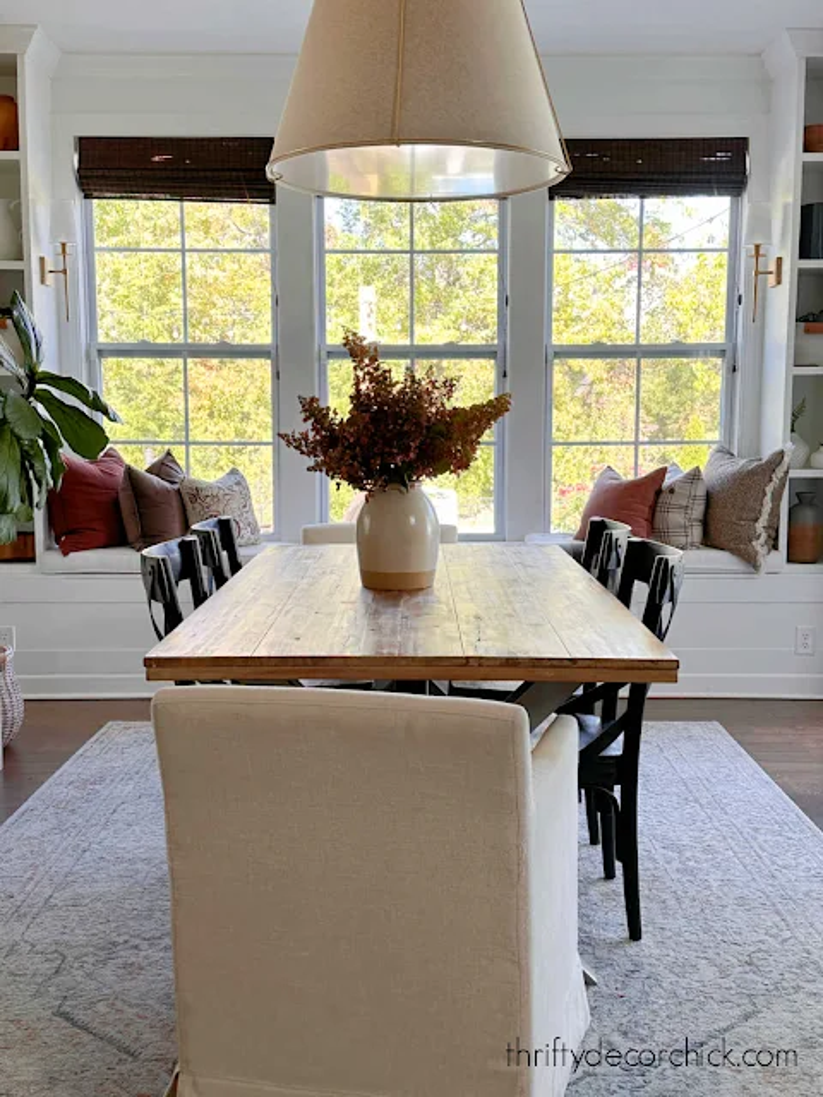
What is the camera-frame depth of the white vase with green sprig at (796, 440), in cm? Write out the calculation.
Edges: (802, 398), (802, 469)
Real size parallel to the image plane ≈ 33.0 cm
Size in the image = 469 − 398 = 71 px
Focal length ≈ 1070 px
Distance = focal length × real size / size in the image = 1070 × 33.0 / 71 = 497.3 cm
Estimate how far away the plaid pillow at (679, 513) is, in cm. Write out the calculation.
Edges: (694, 467), (687, 550)
Real size parallel to the image plane ≈ 38.0 cm
Size in the image = √((694 − 687)² + (550 − 467)²) = 83 px
Distance = focal length × real size / size in the image = 1070 × 38.0 / 83 = 489.9 cm
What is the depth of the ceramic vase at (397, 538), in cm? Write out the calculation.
Edges: (397, 485), (397, 592)
Real size parallel to the image plane ≈ 27.4 cm
Size in the image = 592 − 485 = 107 px
Distance = focal length × real size / size in the image = 1070 × 27.4 / 107 = 274.0 cm
